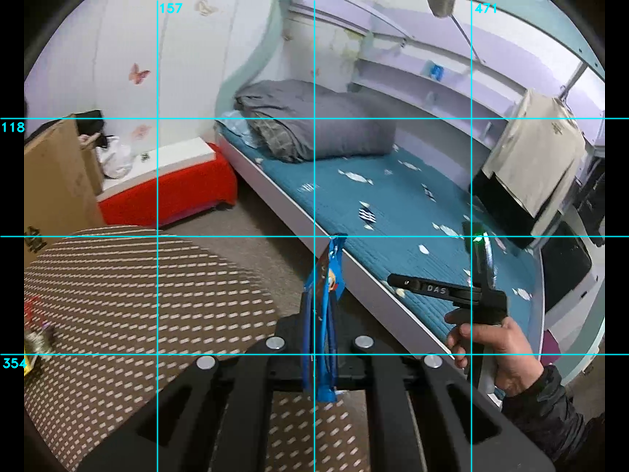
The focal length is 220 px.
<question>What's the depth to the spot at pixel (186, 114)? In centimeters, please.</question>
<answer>100.5 centimeters</answer>
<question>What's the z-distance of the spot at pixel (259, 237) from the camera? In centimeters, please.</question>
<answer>121.0 centimeters</answer>
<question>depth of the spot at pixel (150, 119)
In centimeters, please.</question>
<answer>85.9 centimeters</answer>
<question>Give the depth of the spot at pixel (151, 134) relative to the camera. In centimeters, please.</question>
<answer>92.6 centimeters</answer>
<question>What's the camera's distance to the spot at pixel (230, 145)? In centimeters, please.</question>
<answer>112.1 centimeters</answer>
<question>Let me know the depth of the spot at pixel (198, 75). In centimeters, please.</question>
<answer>87.0 centimeters</answer>
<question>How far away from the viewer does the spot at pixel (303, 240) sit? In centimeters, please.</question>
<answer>86.9 centimeters</answer>
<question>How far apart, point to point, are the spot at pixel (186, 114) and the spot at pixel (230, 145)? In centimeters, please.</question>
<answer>37.6 centimeters</answer>
